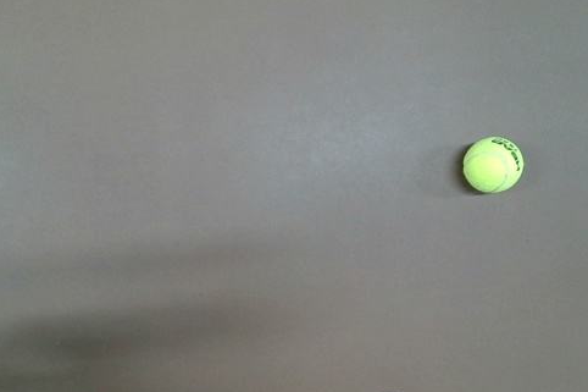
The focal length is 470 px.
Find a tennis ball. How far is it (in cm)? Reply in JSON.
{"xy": [493, 163], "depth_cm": 55.1}
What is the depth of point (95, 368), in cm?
63.3
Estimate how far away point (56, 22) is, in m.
0.583
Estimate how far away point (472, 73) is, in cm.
59.2
